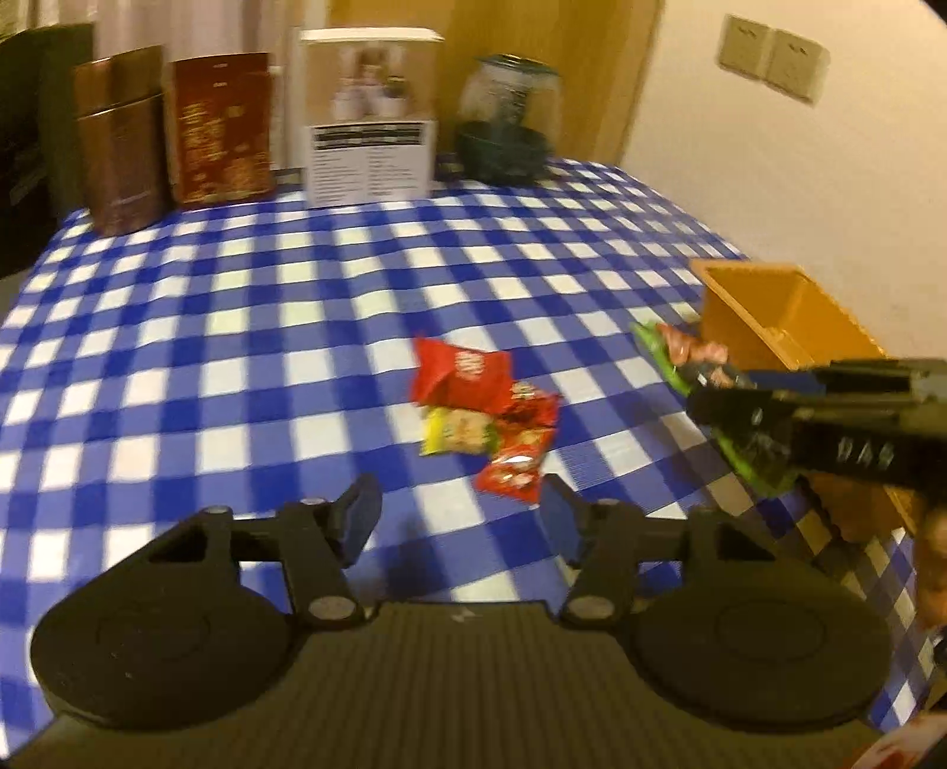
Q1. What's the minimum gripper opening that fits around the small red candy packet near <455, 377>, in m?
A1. 0.035 meters

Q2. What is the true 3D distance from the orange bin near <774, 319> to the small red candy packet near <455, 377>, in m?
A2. 0.360 meters

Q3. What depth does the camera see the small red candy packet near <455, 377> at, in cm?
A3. 24.5 centimeters

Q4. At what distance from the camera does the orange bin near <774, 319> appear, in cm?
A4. 37.4 centimeters

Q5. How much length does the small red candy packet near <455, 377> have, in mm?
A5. 54 millimeters

